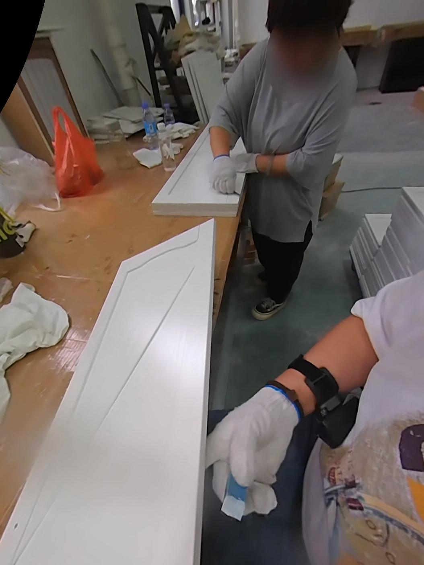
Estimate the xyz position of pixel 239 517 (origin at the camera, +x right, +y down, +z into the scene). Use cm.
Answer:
(2.3, 20.2, 22.0)

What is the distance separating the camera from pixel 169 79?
2107mm

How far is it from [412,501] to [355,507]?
0.209 ft

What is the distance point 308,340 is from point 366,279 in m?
0.495

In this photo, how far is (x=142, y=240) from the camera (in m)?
0.806

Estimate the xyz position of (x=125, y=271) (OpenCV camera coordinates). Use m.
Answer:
(-0.226, -0.030, 0.668)

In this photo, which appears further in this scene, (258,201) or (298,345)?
(298,345)

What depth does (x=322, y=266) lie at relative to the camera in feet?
6.064

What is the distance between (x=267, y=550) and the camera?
364mm

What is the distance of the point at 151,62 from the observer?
6.676ft

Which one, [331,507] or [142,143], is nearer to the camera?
[331,507]

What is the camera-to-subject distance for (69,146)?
1067mm

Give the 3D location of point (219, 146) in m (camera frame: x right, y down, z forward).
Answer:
(0.028, -0.543, 1.015)

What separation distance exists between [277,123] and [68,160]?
0.853m

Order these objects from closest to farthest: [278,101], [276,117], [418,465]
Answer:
1. [418,465]
2. [278,101]
3. [276,117]

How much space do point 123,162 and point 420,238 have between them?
139.9 cm

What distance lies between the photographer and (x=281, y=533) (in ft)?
1.238

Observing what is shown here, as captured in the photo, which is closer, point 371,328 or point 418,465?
point 418,465

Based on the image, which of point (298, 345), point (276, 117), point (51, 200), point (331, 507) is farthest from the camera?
point (298, 345)

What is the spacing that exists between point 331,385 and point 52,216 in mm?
1092

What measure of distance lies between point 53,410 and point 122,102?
270.8cm

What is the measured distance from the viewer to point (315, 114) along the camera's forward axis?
83.3 cm

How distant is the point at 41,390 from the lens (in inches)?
19.29
